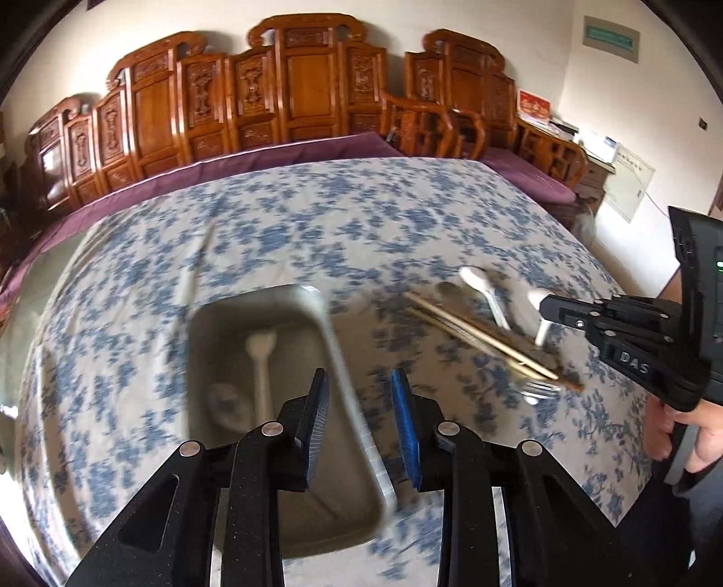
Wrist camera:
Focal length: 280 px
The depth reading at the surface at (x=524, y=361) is 25.1 cm.
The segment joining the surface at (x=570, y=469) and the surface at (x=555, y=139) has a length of 146.9 cm.
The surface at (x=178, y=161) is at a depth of 90.1 cm.
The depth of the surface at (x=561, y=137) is 104.5 cm.
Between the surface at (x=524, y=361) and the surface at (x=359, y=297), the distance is 19.3 cm.
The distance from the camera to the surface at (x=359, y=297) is 30.6 cm.
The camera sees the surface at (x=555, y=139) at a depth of 94.1 cm.
